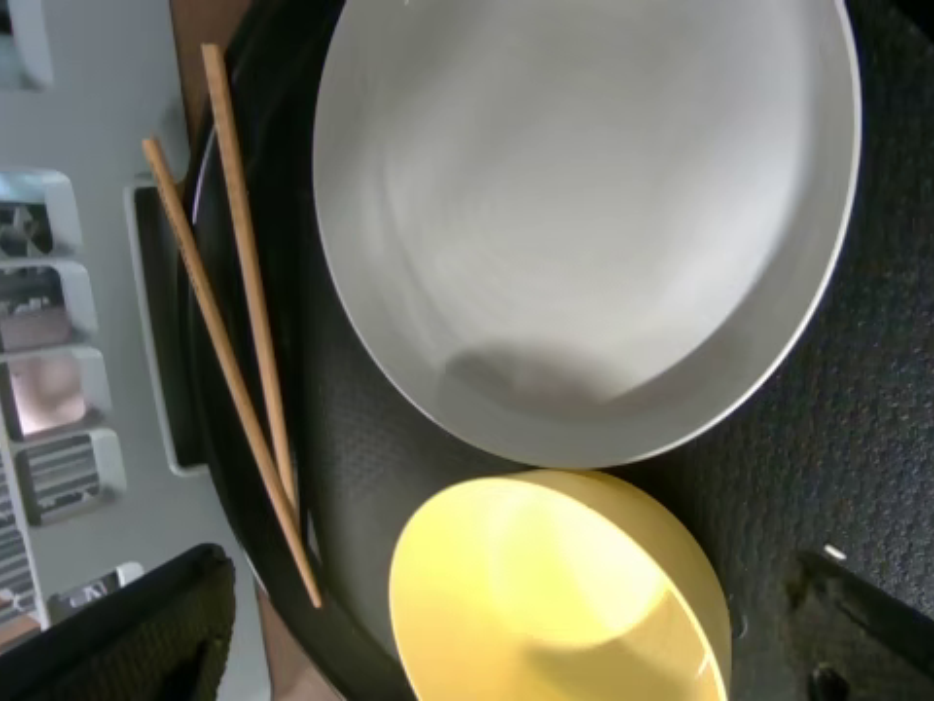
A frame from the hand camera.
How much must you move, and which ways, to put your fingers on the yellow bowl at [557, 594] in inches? 0.8 inches right, 4.4 inches down and 4.2 inches forward to get there.
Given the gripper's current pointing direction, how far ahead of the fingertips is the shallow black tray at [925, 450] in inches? 2.7 inches ahead.
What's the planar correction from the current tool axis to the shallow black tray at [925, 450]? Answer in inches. The in-plane displacement from the gripper axis to the shallow black tray at [925, 450] amounts to 4.4 inches right and 0.9 inches down.
